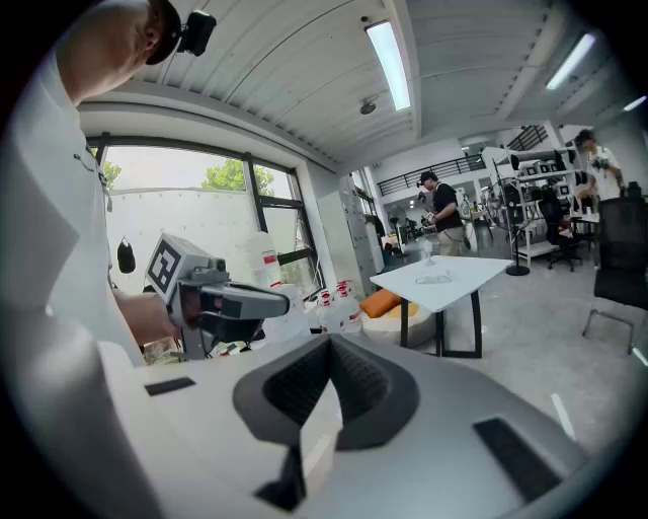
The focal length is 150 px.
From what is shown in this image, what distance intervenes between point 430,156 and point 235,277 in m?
8.737

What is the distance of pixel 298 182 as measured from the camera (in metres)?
2.532

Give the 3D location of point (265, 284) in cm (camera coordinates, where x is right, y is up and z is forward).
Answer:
(-51.4, -22.4, 117.9)

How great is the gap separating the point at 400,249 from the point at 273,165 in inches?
161.47

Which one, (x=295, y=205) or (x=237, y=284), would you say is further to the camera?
(x=295, y=205)

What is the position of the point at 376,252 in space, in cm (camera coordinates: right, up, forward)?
(99.4, 8.3, 312.0)

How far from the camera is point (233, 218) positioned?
1557mm

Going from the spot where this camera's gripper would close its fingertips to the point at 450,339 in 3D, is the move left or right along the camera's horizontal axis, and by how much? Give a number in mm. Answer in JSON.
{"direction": "right", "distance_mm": 1130}

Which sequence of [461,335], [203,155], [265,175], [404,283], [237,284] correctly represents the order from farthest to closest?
[265,175]
[203,155]
[461,335]
[404,283]
[237,284]

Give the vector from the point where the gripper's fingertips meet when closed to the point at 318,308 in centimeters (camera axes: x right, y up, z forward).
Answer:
(-10.9, -52.6, 154.1)

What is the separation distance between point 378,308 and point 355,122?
2815 mm

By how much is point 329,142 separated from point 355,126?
57.1 cm

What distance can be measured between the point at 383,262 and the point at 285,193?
2.534 metres

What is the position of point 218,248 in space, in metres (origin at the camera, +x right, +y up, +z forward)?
(-1.141, 0.083, 1.370)

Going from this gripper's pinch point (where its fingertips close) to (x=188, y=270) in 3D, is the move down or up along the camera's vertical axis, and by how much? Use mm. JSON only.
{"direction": "up", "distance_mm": 35}

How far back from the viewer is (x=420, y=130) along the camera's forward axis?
6.823ft

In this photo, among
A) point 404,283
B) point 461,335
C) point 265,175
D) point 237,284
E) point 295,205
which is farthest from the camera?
point 295,205

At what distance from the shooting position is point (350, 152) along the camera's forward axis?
9.668ft

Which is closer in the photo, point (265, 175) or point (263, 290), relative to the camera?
point (263, 290)

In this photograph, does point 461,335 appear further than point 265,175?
No

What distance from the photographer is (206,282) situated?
171 mm

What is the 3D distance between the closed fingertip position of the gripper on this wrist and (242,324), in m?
0.140

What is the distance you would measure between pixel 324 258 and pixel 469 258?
6.600 feet

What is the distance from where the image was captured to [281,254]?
6.567ft

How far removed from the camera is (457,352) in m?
0.892

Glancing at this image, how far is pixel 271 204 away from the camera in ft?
6.643

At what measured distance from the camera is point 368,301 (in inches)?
73.36
